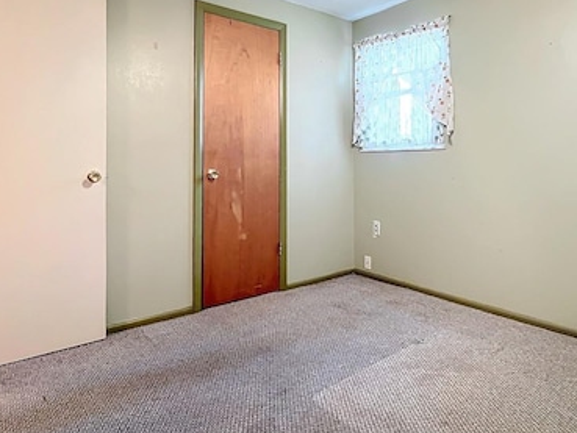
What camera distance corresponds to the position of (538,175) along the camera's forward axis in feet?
7.73

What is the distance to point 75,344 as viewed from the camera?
2500 mm

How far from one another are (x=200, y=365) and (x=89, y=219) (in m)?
0.99

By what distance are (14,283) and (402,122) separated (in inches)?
103

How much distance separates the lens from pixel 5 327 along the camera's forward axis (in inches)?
90.8

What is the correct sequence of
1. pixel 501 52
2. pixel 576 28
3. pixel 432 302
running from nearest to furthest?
1. pixel 576 28
2. pixel 501 52
3. pixel 432 302

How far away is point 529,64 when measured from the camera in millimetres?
2301

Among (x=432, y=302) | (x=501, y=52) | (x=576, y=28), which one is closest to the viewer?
(x=576, y=28)

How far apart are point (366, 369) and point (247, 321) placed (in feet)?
3.10

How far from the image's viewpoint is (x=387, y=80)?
321cm

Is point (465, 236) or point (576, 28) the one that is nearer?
point (576, 28)

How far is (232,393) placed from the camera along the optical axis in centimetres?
195

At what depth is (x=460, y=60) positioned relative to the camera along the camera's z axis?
267cm

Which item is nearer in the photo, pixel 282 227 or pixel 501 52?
pixel 501 52

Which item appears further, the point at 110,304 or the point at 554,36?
the point at 110,304

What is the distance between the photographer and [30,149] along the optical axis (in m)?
2.25

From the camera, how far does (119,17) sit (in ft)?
8.24

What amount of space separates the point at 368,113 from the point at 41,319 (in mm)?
2587

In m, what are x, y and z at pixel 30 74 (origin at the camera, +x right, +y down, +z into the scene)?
(-1.28, -0.73, 2.20)

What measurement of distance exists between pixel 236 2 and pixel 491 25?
5.91 feet

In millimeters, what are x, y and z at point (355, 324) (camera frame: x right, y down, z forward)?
(441, 652, 2655)

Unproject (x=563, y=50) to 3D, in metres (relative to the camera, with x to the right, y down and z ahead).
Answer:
(1.61, -0.96, 2.13)

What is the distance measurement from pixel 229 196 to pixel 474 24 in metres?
2.10
